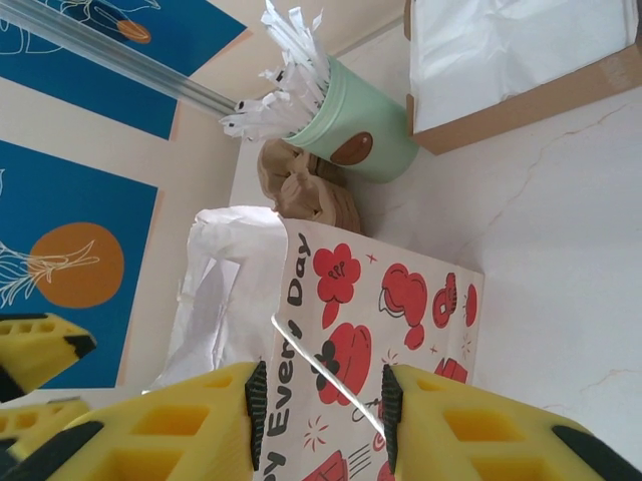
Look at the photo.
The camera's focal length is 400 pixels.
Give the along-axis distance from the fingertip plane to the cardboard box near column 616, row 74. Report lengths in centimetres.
27.9 centimetres
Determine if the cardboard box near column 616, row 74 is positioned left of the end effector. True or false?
false
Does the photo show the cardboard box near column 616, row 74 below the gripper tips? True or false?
false
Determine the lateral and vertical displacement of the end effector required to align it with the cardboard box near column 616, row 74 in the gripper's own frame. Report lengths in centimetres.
right: 23.8 centimetres; up: 5.0 centimetres
